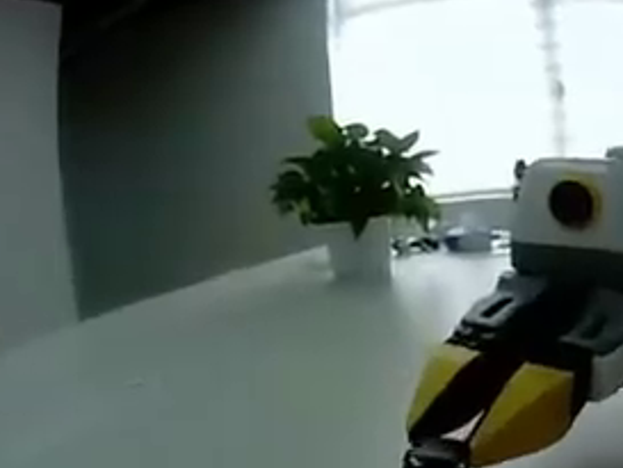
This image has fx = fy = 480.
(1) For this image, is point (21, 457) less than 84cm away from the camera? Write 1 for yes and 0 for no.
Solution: 1
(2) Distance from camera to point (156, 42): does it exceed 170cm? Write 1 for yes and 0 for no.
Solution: 1
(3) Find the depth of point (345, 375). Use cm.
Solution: The depth is 45.3cm.
